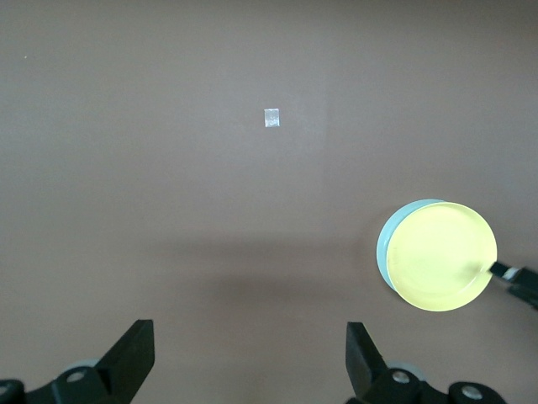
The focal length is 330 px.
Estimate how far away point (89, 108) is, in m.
0.542
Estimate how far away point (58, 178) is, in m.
0.558
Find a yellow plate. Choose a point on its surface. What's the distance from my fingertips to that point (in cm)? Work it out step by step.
Where the fingertips would meet: pixel (251, 328), depth ~ 16.4 cm
Yellow plate: pixel (441, 252), depth ~ 54.8 cm
Ahead = object depth - fingertip depth = 54.8 - 16.4 = 38.4 cm
Right of the fingertips ~ 29.8 cm
Down from the fingertips ~ 1.8 cm
Distance = sqrt(ahead**2 + right**2 + down**2) = sqrt(38.4**2 + 29.8**2 + 1.8**2) = 48.6 cm
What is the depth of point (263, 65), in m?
0.533
